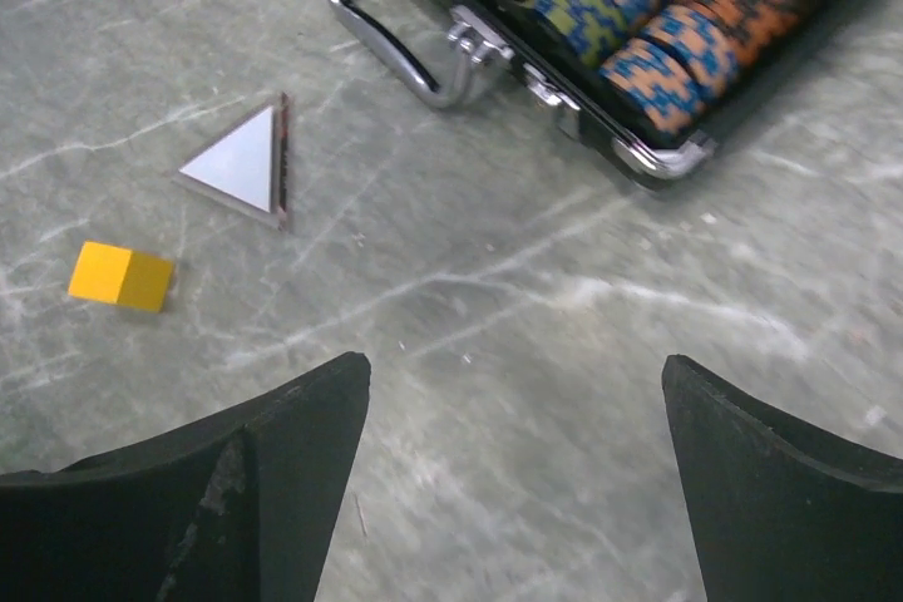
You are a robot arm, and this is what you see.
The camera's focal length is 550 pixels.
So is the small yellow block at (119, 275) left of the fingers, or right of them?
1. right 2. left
2
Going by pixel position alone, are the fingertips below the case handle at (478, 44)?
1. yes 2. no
1
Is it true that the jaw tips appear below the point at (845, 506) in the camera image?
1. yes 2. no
2
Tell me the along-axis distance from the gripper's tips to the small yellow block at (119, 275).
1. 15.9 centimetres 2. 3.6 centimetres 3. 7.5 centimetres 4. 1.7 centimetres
3
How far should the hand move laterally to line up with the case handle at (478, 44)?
1.8 centimetres left.
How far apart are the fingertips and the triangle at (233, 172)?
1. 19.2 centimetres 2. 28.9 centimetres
1
